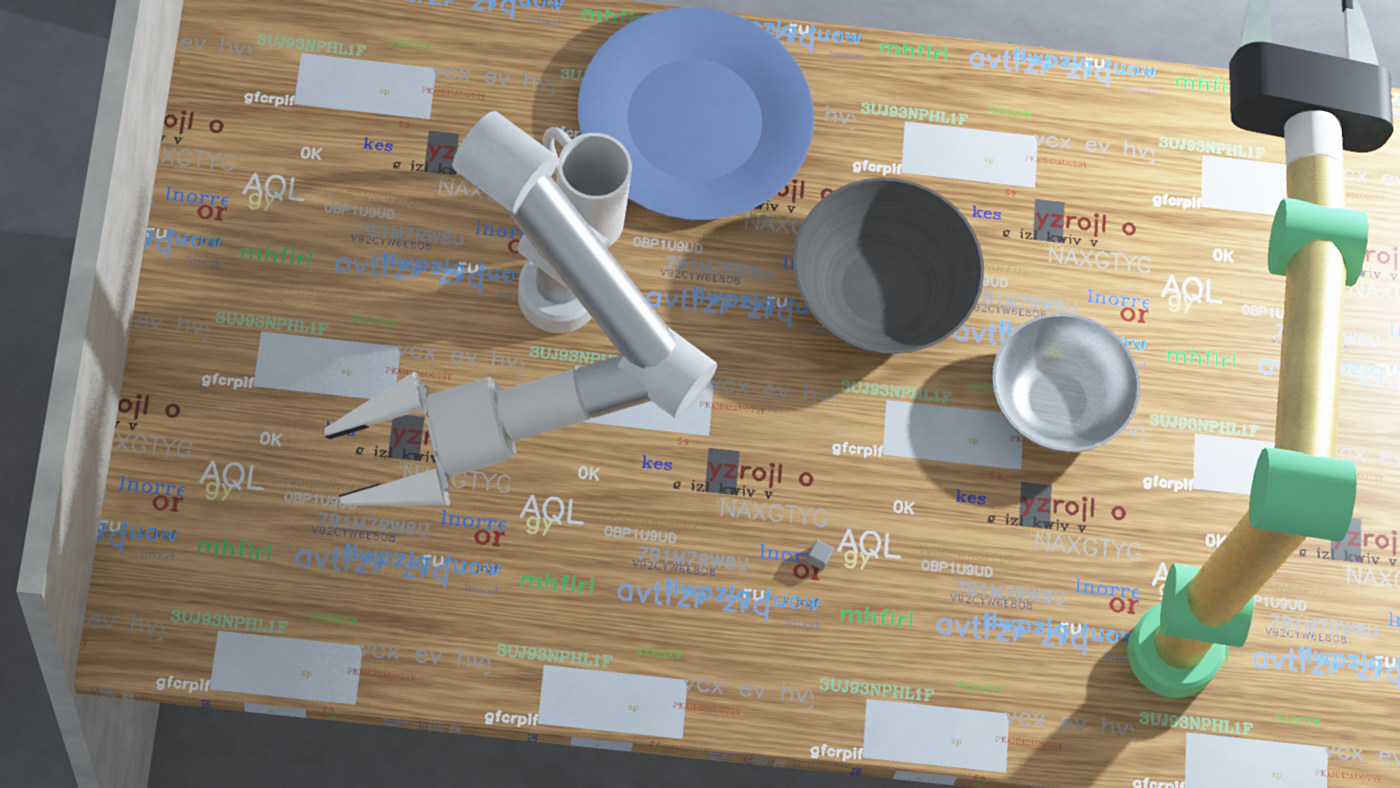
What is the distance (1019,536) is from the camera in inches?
119.55

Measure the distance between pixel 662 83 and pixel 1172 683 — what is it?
73.9 centimetres

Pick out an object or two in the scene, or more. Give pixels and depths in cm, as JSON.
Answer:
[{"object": "bowl", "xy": [1066, 382], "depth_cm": 309.3}]

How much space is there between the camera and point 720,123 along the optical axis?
3162mm

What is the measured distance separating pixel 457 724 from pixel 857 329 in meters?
0.522

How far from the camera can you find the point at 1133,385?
3.058m

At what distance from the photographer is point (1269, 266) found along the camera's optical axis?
9.037 ft

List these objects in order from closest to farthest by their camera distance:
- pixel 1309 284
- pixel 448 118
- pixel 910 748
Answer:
pixel 1309 284 < pixel 910 748 < pixel 448 118

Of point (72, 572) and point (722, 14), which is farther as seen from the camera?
point (722, 14)

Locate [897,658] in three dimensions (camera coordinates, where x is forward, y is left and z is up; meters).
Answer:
(2.983, -0.175, -0.234)

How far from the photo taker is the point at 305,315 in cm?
305.8

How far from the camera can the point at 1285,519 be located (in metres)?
2.540

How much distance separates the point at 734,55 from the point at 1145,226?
419mm

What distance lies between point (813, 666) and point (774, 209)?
1.459 ft

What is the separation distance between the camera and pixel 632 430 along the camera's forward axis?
3043 millimetres

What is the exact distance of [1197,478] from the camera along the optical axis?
3073mm

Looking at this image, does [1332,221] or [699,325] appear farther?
[699,325]

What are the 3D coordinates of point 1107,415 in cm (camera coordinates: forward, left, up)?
(307.4, -37.1, -2.0)
